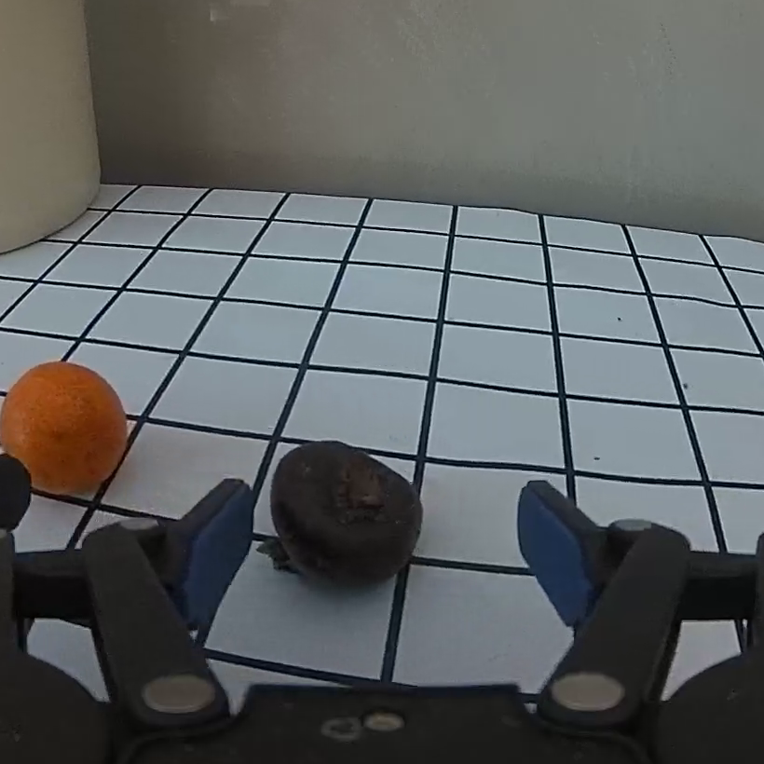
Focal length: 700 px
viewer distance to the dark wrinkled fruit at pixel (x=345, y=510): 17 cm
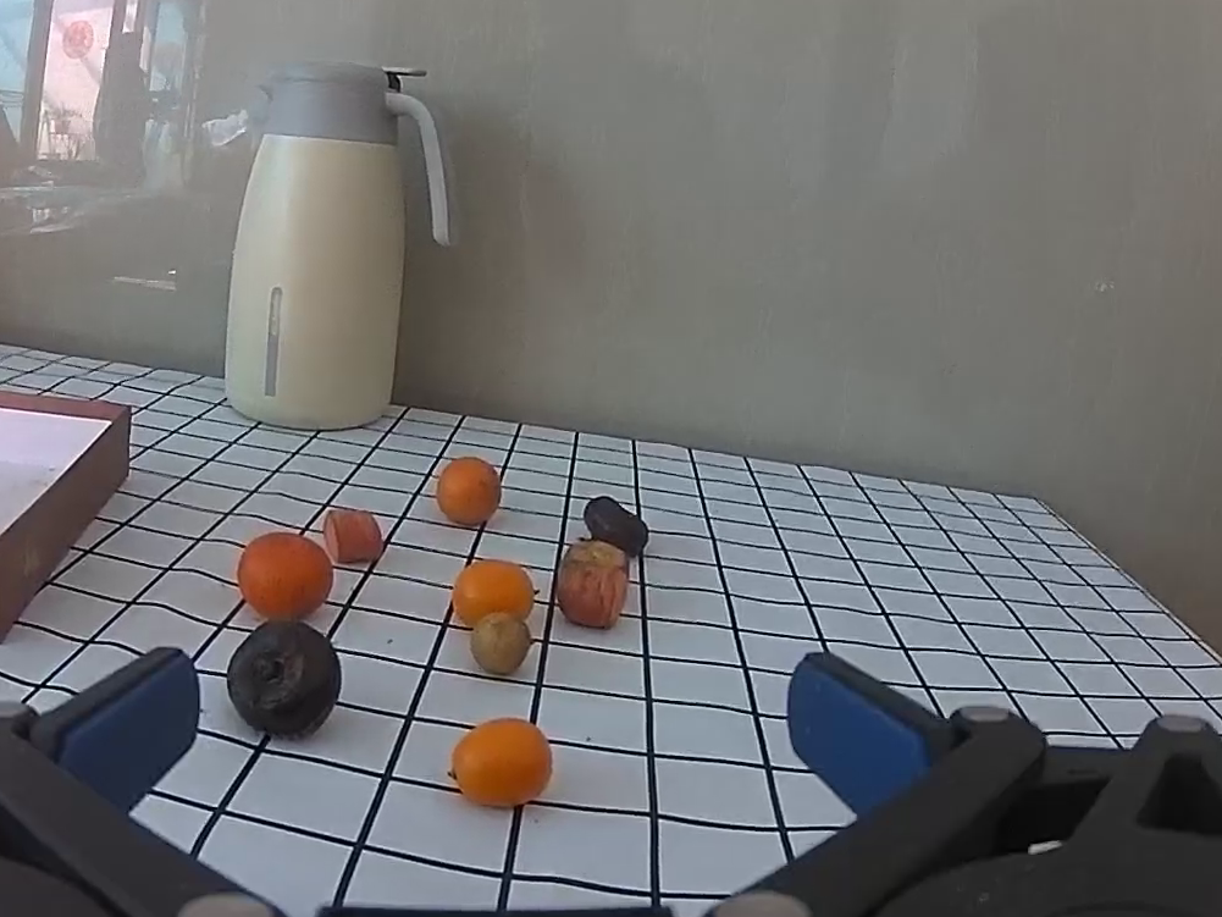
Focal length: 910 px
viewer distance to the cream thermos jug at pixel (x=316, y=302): 65 cm
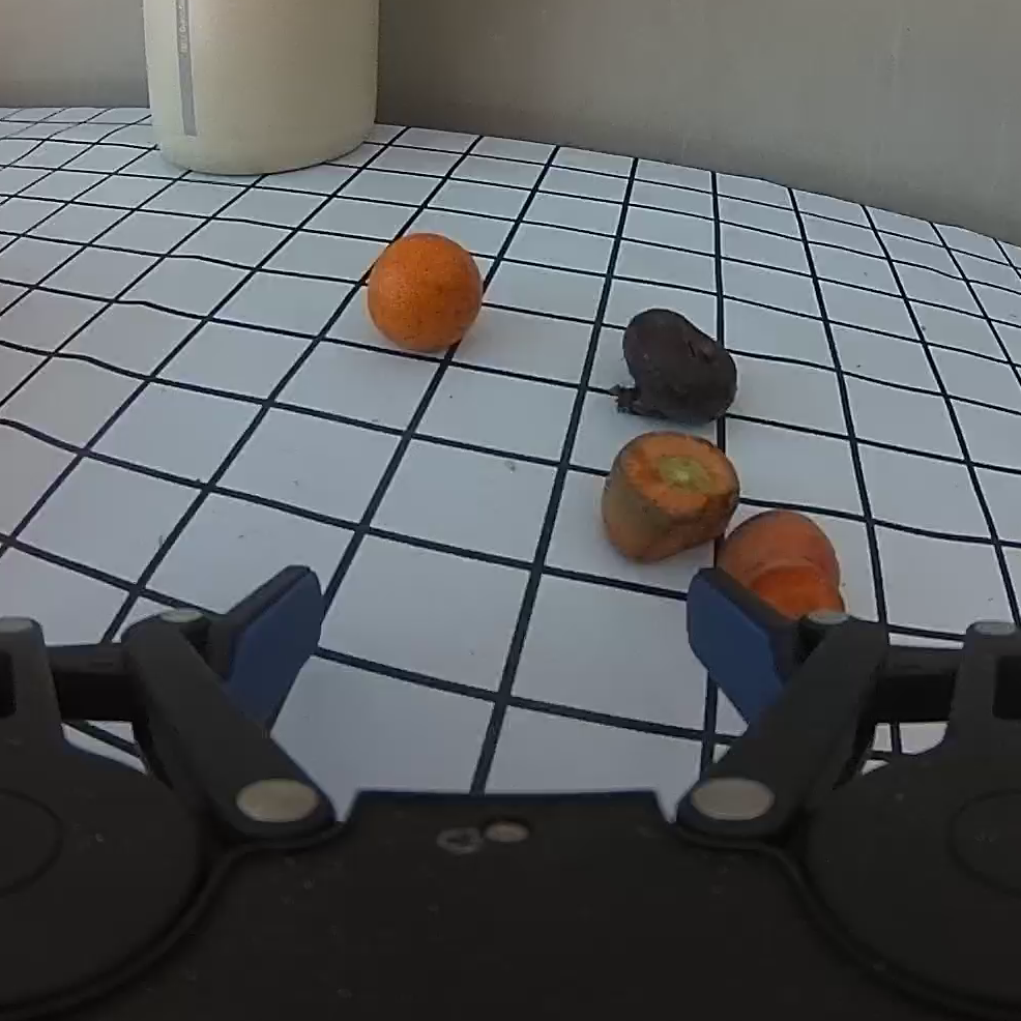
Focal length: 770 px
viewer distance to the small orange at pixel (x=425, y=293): 25 cm
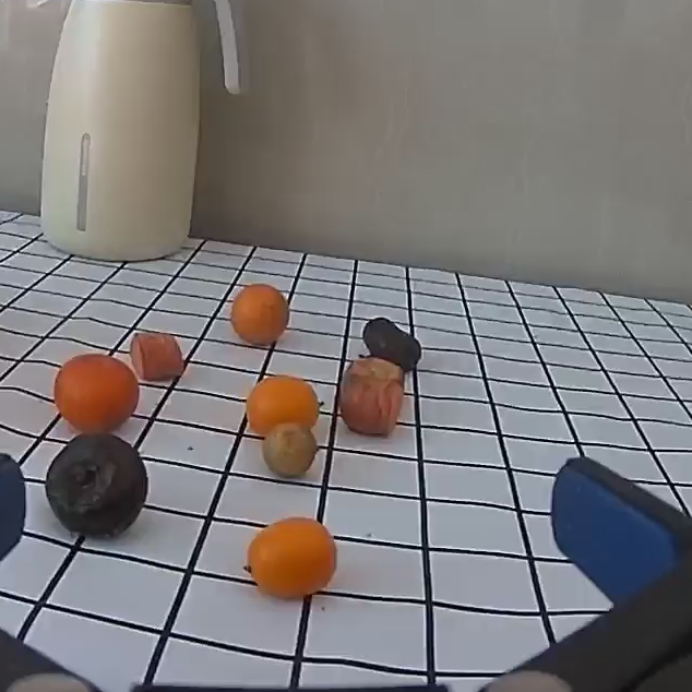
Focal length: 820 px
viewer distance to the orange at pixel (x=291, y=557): 29 cm
